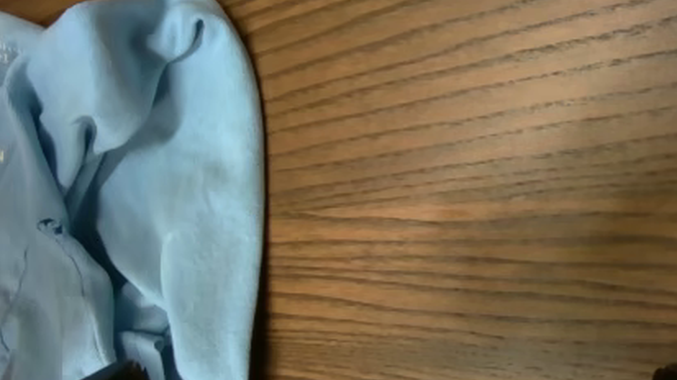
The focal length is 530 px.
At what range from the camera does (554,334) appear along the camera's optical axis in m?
0.186

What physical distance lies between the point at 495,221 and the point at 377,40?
83 millimetres

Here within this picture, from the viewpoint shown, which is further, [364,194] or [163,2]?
[163,2]

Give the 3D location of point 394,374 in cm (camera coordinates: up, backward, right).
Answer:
(-7.6, -21.7, 2.3)

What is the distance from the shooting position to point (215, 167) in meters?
0.238

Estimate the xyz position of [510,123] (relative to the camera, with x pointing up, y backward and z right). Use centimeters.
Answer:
(2.4, -18.6, 6.2)

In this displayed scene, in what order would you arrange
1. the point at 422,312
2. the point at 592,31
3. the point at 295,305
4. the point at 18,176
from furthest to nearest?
the point at 18,176
the point at 295,305
the point at 422,312
the point at 592,31

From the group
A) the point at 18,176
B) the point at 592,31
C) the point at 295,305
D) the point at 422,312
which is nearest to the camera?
the point at 592,31

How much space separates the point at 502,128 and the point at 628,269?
6.6 centimetres

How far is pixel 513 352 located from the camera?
194 millimetres

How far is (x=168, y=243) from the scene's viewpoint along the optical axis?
24.2 cm

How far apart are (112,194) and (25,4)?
0.111 m

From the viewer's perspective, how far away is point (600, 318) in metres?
0.179

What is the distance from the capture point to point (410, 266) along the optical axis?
209 mm

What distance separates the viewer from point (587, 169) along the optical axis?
0.577ft

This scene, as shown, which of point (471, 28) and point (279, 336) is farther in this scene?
point (279, 336)

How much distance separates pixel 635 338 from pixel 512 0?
126 millimetres

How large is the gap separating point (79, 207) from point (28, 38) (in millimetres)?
80

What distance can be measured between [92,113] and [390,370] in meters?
0.161

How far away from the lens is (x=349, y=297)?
222 mm

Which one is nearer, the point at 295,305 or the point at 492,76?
the point at 492,76

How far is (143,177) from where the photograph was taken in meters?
0.258

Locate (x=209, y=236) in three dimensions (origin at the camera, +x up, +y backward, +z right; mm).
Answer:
(-20, -234, -54)
